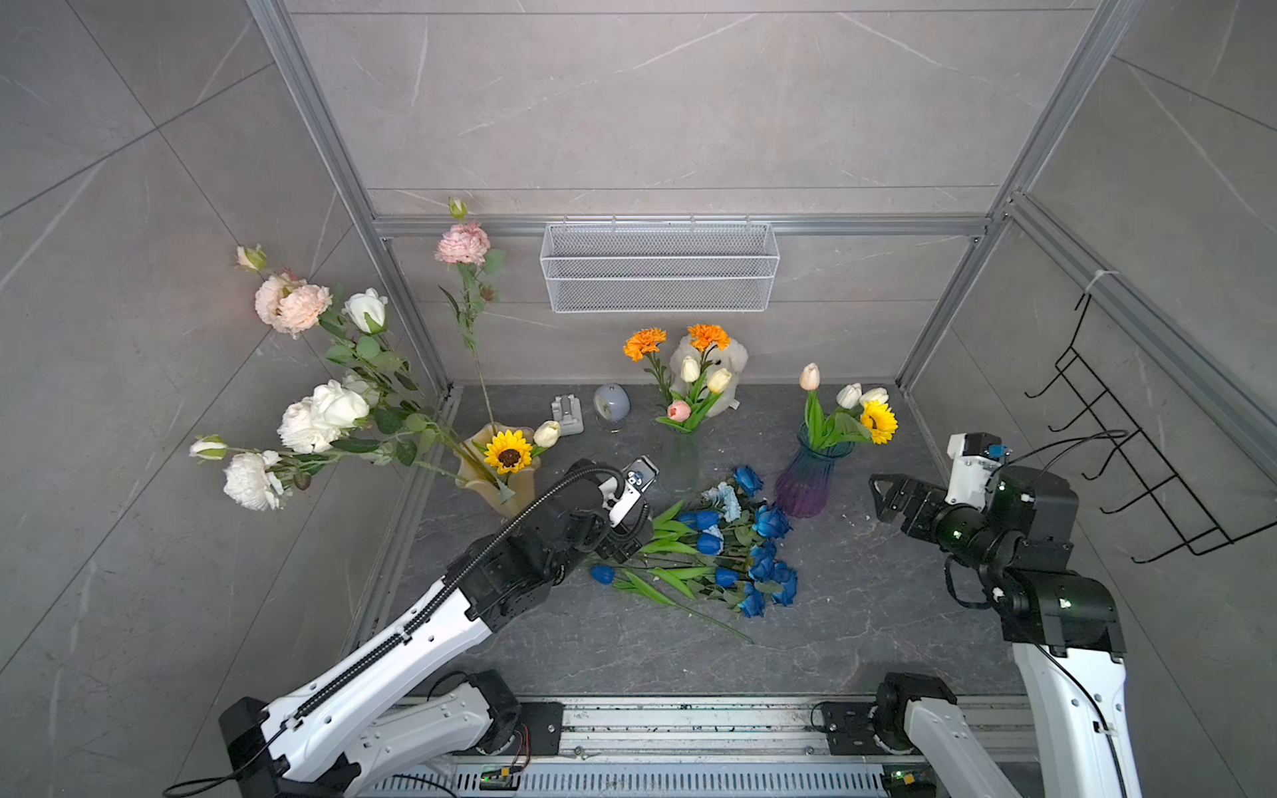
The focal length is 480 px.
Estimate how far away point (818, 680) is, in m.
0.80
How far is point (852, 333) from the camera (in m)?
1.16
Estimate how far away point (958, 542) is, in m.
0.55
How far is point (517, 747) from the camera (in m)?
0.73
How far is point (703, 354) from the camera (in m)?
0.86
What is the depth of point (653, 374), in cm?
85.8
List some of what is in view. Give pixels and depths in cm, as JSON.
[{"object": "small white rose", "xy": [248, 479], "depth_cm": 52.6}, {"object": "white rose tall stem", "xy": [366, 308], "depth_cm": 70.1}, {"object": "small yellow sunflower", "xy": [509, 453], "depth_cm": 77.8}, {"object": "pink rose", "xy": [462, 243], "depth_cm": 74.8}, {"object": "peach rose pair top", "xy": [288, 303], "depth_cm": 62.5}]
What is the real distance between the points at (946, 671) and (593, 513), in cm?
70.2
